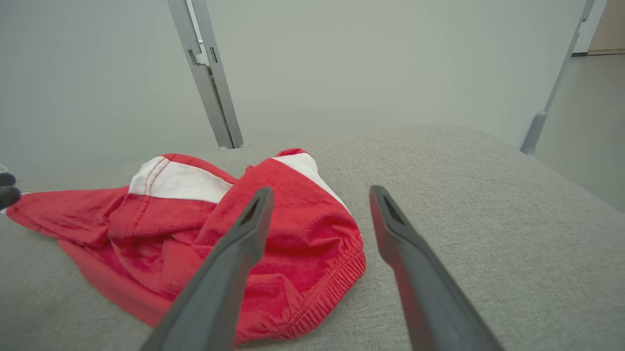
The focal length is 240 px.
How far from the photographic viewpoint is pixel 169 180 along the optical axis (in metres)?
0.206

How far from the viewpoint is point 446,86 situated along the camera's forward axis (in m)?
0.678

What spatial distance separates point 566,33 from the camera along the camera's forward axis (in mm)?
620

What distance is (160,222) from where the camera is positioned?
0.610 ft

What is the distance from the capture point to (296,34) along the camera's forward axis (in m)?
0.577

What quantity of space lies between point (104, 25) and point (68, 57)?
0.133 meters

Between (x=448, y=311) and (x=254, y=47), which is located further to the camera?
(x=254, y=47)

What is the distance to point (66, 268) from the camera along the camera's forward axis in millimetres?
215

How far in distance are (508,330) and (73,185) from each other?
53.3cm

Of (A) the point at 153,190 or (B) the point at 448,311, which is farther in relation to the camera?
(A) the point at 153,190

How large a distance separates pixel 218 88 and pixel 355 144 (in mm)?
441

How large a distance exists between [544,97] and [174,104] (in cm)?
110.3

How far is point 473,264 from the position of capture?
19.1 centimetres

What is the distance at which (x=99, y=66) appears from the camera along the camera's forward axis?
1.882 feet

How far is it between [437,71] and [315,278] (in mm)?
693

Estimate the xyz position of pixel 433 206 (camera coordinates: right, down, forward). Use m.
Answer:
(0.126, 0.032, 0.249)

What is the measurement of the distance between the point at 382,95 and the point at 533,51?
0.441m

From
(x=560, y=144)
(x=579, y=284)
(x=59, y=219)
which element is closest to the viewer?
(x=579, y=284)

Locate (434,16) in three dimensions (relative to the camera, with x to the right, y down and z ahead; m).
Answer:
(0.300, -0.393, 0.579)

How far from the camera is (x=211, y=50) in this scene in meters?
0.582

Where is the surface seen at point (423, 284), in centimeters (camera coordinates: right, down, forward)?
(3.0, 3.0, 6.5)

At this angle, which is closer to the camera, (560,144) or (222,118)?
(222,118)

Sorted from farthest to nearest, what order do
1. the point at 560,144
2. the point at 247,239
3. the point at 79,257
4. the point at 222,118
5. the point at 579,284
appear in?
the point at 560,144 > the point at 222,118 > the point at 79,257 > the point at 579,284 > the point at 247,239
